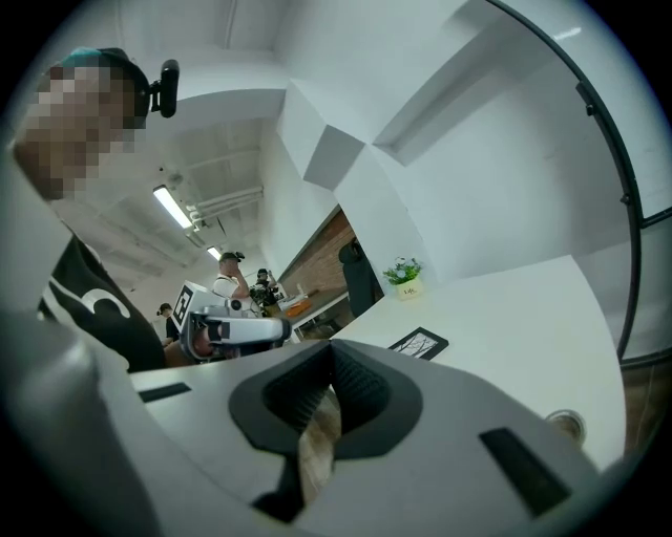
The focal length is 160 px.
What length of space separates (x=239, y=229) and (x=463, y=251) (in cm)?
448.9

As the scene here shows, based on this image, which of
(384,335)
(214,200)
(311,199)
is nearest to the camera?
(384,335)

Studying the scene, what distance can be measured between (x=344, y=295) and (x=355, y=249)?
619 mm

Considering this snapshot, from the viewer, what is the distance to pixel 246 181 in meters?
2.451

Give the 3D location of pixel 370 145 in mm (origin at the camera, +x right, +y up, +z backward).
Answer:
(161, 571, -648)

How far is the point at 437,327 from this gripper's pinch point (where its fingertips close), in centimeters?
41.5

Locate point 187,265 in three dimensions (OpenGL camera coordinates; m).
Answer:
(-4.609, -0.043, -3.868)

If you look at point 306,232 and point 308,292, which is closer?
point 306,232

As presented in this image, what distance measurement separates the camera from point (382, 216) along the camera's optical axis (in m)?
0.758

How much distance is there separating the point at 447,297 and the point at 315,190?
121.7 cm

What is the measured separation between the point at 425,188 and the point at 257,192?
2.721m

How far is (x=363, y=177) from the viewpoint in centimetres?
74.5

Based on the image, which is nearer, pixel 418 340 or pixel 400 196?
pixel 418 340

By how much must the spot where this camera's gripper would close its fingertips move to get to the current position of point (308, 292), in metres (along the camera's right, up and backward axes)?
(-0.553, -0.497, -2.998)

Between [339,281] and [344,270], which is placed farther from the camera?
[339,281]

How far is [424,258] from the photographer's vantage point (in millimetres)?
654

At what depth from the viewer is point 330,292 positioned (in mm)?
1962

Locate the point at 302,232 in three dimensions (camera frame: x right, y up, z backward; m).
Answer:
(-0.388, 0.375, -1.807)

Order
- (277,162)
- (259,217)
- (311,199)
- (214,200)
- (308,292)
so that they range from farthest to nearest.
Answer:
(259,217)
(308,292)
(214,200)
(277,162)
(311,199)

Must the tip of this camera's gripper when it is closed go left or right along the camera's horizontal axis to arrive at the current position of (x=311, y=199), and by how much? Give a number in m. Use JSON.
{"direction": "left", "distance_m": 0.220}

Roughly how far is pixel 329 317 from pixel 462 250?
1166 mm

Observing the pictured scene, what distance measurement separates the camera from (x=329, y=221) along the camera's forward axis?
1.513m

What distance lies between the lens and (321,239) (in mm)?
1792

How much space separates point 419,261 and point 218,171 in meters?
2.919

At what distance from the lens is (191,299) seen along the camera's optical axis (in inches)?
6.35

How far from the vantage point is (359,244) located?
1.138 meters

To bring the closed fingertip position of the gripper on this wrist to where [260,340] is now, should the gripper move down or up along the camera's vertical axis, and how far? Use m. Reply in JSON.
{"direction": "down", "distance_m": 0.026}
